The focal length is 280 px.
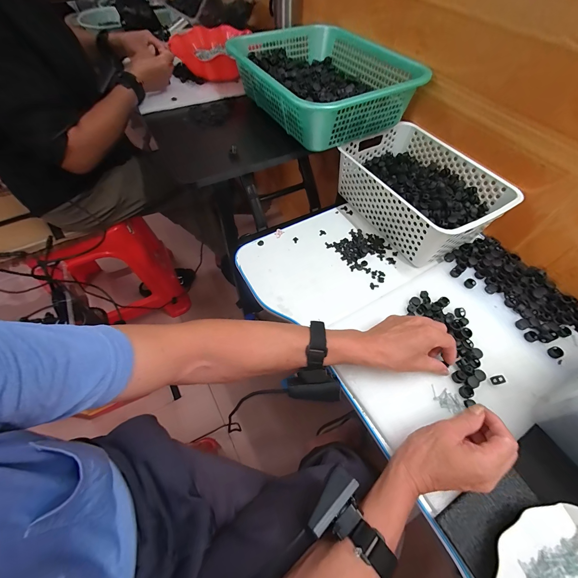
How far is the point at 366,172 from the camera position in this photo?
530mm

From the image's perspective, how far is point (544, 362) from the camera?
42.6 cm

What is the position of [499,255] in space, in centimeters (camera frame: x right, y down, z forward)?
(40.8, -6.6, 53.6)

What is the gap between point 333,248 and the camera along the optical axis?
0.561 metres

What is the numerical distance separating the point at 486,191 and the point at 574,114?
5.99 inches

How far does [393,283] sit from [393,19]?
606mm

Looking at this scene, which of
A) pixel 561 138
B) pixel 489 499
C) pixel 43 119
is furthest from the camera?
pixel 43 119

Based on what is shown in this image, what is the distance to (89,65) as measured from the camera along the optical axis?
785 mm

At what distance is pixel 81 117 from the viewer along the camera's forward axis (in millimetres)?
522

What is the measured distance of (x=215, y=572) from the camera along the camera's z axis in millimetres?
327

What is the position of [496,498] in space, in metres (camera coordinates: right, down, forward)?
(0.246, 0.249, 0.327)

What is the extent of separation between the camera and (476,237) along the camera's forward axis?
0.569m

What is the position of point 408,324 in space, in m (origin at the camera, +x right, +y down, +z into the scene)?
(0.168, 0.050, 0.387)

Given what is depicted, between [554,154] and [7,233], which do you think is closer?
[554,154]

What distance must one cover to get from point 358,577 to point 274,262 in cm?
44.4

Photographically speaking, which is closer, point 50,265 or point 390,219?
point 390,219

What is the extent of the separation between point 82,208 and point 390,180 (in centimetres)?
74.5

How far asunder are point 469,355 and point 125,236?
3.202 ft

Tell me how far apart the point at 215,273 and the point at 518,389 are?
1188 millimetres

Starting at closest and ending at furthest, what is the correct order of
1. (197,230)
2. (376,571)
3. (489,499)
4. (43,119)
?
(376,571) < (489,499) < (43,119) < (197,230)

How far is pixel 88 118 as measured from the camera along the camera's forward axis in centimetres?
54.2

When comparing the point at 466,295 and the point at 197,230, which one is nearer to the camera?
the point at 466,295

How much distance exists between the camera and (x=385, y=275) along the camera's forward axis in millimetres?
525
